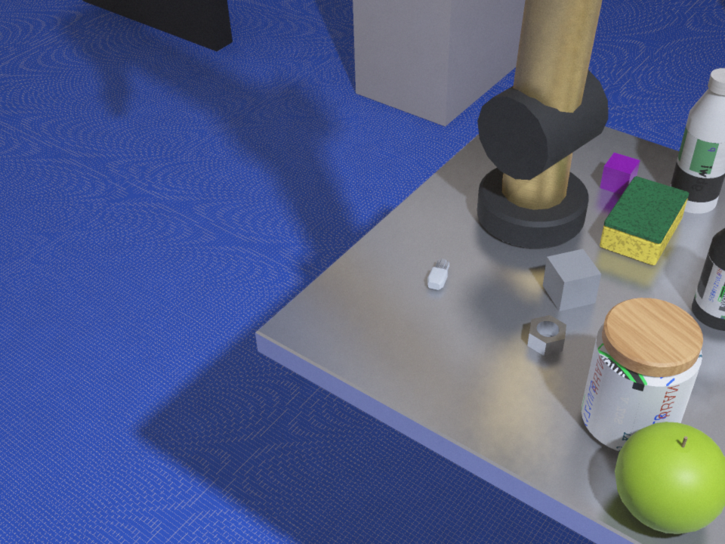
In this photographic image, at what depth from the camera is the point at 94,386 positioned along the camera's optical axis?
167.7cm

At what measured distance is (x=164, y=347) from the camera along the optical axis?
174.6cm

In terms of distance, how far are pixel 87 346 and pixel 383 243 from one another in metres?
1.001

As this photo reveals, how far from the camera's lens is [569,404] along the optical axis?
777 mm

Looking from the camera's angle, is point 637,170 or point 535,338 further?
point 637,170

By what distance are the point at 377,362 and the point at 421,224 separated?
20.4cm

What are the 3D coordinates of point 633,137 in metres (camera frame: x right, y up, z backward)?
(0.326, 0.162, -1.076)

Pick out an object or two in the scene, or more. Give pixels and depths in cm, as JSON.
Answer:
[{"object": "sponge", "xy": [643, 220], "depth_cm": 90.5}, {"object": "jar", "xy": [640, 369], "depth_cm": 67.0}]

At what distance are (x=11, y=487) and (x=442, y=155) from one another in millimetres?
1231

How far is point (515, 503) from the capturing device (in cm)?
146.9

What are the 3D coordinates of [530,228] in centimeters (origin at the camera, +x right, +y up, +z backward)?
(17.0, 4.4, -90.9)

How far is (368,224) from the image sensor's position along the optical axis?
6.602 ft

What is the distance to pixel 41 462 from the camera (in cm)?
155.2

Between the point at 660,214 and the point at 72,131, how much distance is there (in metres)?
1.785

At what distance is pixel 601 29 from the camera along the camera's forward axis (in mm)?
2658

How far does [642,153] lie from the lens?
1050 millimetres

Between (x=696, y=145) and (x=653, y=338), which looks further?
(x=696, y=145)

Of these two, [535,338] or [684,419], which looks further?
[535,338]
